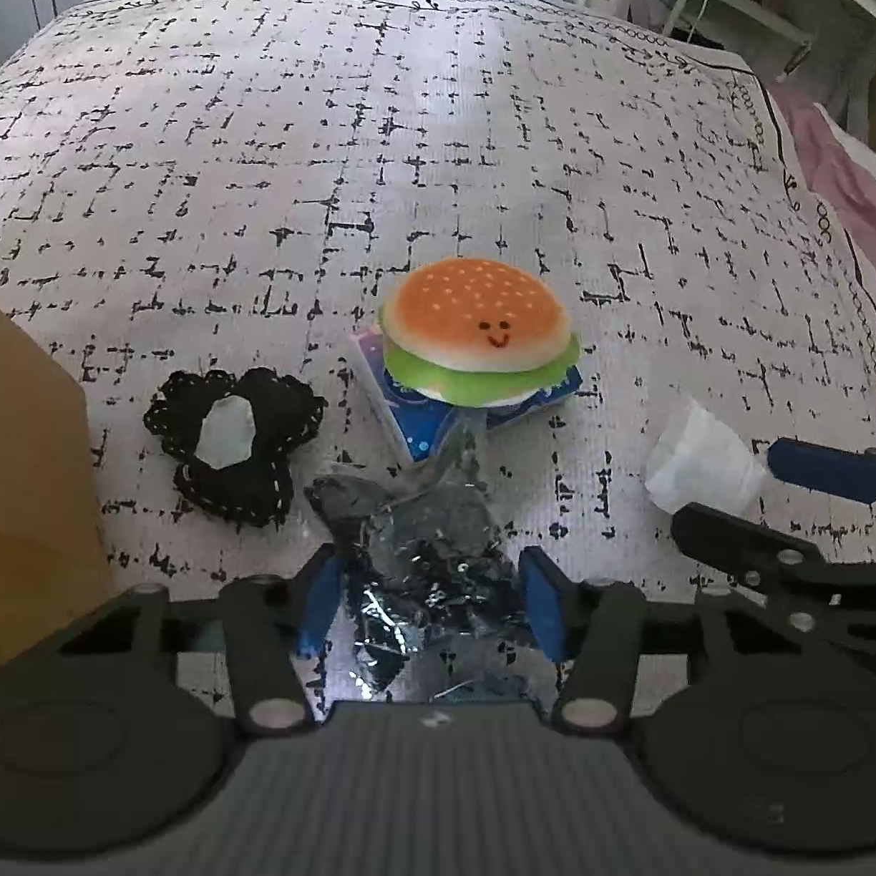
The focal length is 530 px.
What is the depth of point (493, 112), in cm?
29.3
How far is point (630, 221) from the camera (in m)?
0.26
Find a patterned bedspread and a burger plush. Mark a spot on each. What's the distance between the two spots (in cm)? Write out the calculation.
Patterned bedspread: pixel (195, 176), depth ≈ 24.3 cm
Burger plush: pixel (474, 331), depth ≈ 15.3 cm
Offset in the image plane ≈ 17.6 cm
Depth offset = 24.3 - 15.3 = 9.0 cm
Distance = sqrt(offset in the image plane^2 + depth offset^2) = sqrt(17.6^2 + 9.0^2) = 19.8 cm
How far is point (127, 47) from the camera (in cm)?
28.9
